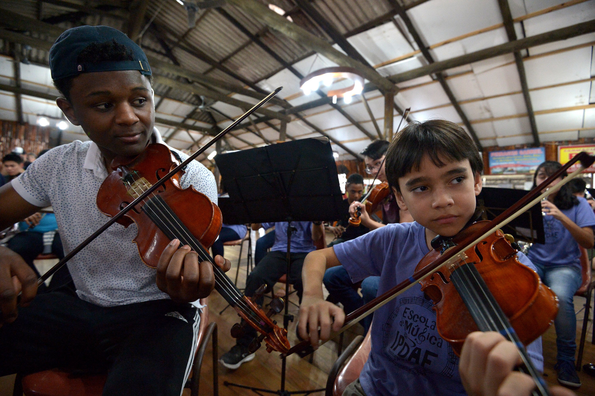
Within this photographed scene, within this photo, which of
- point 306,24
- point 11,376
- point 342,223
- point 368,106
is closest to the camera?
point 11,376

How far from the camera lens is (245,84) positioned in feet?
31.1

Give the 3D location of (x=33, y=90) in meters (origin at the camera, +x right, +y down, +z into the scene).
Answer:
(-8.88, -3.62, 9.23)

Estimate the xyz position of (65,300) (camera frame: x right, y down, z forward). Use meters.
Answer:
(-0.94, 0.41, 1.11)

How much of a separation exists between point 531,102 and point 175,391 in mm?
9458

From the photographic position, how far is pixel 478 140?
29.7ft

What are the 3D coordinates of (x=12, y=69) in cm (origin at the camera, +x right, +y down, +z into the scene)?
(-878, -394, 846)

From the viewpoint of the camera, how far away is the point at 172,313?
3.39ft

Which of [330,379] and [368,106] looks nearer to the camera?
[330,379]

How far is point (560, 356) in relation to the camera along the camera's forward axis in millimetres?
2039

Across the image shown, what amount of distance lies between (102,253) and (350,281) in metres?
1.84

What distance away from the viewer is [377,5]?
5293mm

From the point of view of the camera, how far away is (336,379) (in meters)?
1.11

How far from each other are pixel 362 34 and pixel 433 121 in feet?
19.8

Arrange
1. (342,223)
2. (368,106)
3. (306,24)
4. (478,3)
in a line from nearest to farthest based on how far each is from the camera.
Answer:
(342,223)
(478,3)
(306,24)
(368,106)

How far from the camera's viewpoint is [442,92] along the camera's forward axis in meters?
7.44

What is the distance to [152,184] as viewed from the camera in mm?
1027

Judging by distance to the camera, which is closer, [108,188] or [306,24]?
[108,188]

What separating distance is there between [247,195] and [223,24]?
275 inches

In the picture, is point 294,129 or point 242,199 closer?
point 242,199

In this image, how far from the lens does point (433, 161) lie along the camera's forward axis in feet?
3.13

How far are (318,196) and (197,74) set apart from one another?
670 cm

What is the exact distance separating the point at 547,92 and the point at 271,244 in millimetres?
7728
